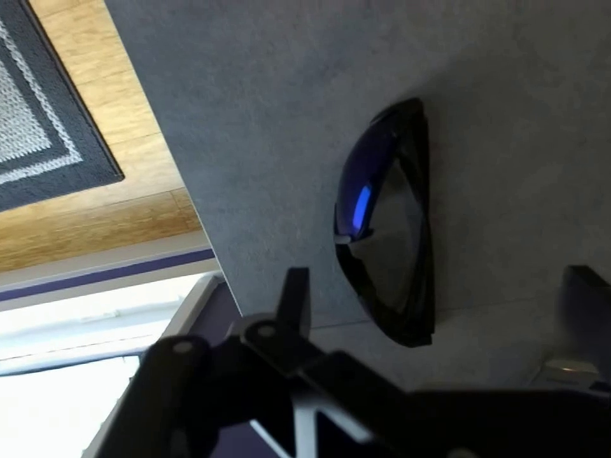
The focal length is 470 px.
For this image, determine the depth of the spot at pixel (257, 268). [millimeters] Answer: 280 millimeters
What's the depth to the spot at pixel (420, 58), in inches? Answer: 8.2 inches
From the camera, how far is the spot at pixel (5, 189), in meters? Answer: 1.244 meters
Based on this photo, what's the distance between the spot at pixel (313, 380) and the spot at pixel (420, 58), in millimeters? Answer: 166 millimeters
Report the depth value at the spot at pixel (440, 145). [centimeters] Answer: 22.5 centimeters
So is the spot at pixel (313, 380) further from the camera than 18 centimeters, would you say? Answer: no
